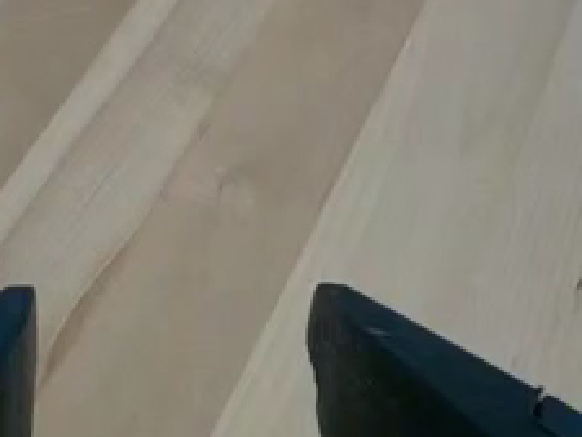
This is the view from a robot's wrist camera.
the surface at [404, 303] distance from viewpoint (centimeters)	25.5
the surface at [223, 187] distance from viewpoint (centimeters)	26.8
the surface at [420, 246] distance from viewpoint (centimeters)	26.5
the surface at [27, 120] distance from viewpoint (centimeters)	27.2
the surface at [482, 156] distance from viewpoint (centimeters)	28.3
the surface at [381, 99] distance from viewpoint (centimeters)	29.1
